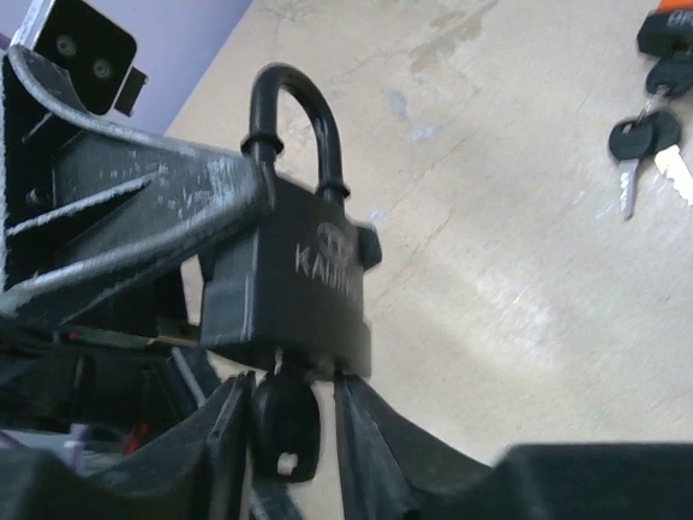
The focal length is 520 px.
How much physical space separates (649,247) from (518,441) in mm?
121

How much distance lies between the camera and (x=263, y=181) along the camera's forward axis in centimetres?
12.8

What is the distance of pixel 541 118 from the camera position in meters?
0.334

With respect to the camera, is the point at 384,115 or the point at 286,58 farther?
the point at 286,58

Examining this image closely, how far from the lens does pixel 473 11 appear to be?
1.289ft

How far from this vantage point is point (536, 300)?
0.981ft

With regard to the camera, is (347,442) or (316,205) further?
(316,205)

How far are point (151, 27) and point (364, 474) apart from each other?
0.599m

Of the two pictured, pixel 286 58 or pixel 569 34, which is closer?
pixel 569 34

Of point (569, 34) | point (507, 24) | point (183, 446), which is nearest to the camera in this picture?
point (183, 446)

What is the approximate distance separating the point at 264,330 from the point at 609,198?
0.241m

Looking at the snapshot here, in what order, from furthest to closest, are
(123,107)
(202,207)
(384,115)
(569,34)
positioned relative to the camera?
(384,115)
(569,34)
(123,107)
(202,207)

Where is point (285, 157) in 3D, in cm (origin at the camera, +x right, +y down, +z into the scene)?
(-5.6, -9.0, 46.5)

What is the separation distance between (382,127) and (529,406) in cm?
23.0

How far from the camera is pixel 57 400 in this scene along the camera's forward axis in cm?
36.3

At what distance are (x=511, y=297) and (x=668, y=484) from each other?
283mm

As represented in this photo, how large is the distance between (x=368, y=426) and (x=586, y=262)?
23.5 centimetres

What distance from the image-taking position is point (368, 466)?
0.080m

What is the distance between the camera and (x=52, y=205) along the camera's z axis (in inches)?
6.30

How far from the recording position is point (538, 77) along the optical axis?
344 millimetres

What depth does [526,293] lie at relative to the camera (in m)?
0.303

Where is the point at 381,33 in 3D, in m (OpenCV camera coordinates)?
(0.028, -0.189, 0.444)

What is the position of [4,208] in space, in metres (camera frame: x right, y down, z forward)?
(-0.102, -0.015, 0.147)
